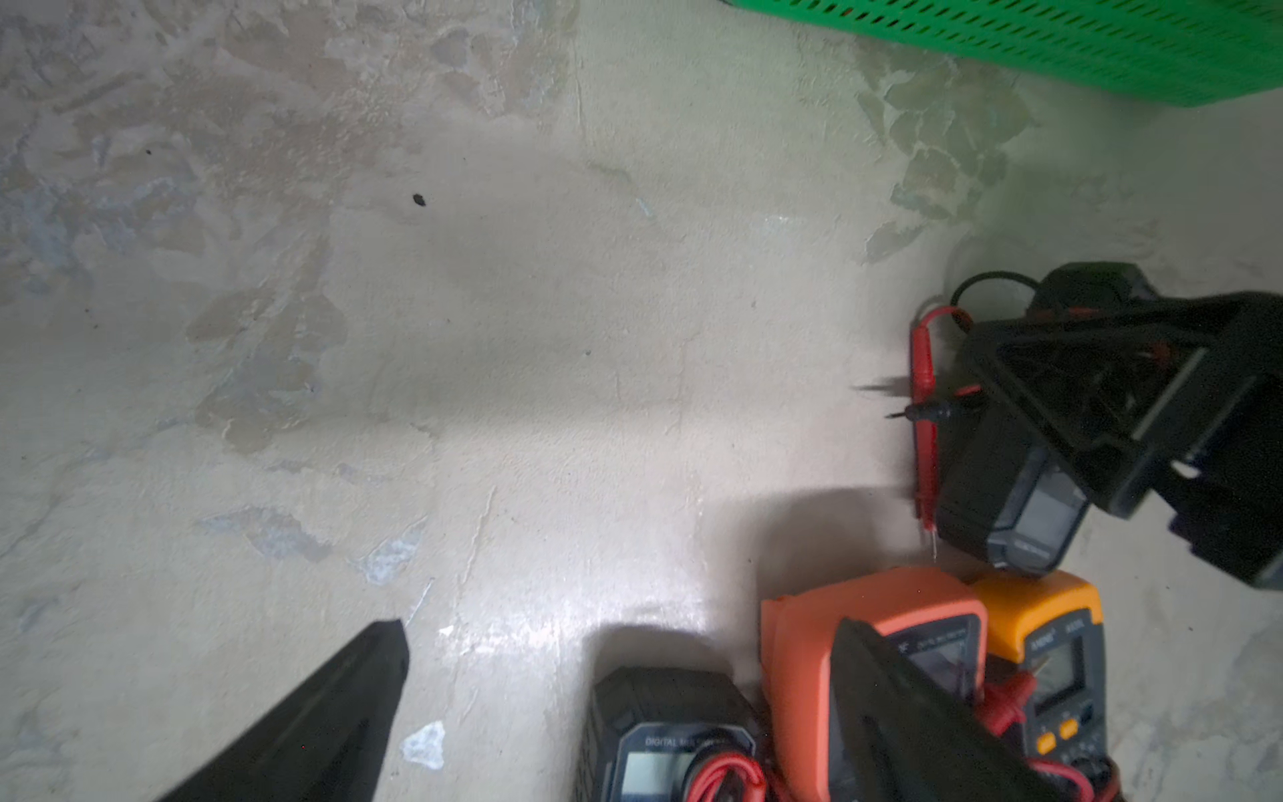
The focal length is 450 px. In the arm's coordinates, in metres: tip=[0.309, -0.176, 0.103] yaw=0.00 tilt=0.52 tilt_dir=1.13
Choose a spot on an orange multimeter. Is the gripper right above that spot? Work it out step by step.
Orange multimeter: at (924, 611)
Going straight down, the gripper lands at: (574, 527)
Error right in the image: about 0.117 m
Error up in the image: about -0.023 m
Image right, in the arm's axes = (cos(yaw), sin(yaw)) = (cos(0.00), sin(0.00)) = (1.000, 0.000)
Image up, in the arm's axes = (-sin(yaw), cos(yaw)) = (0.000, 1.000)
Move = error right * image right + error up * image up = 0.117 * (1.000, 0.000) + (-0.023) * (0.000, 1.000) = (0.117, -0.023) m
Goal = tip + move = (0.309, -0.176) + (0.117, -0.023) = (0.426, -0.199) m
Distance to move = sqrt(0.117^2 + (-0.023)^2) = 0.119 m
Lined up (within 0.02 m)? 0.119 >= 0.02, so no
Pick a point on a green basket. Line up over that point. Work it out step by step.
Green basket: at (1138, 37)
Going straight down, the gripper lands at: (574, 527)
Error right in the image: about 0.227 m
Error up in the image: about 0.185 m
Image right, in the arm's axes = (cos(yaw), sin(yaw)) = (cos(0.00), sin(0.00)) = (1.000, 0.000)
Image up, in the arm's axes = (-sin(yaw), cos(yaw)) = (0.000, 1.000)
Move = error right * image right + error up * image up = 0.227 * (1.000, 0.000) + 0.185 * (0.000, 1.000) = (0.227, 0.185) m
Goal = tip + move = (0.309, -0.176) + (0.227, 0.185) = (0.536, 0.009) m
Distance to move = sqrt(0.227^2 + 0.185^2) = 0.293 m
Lined up before moving (within 0.02 m)? 0.293 >= 0.02, so no
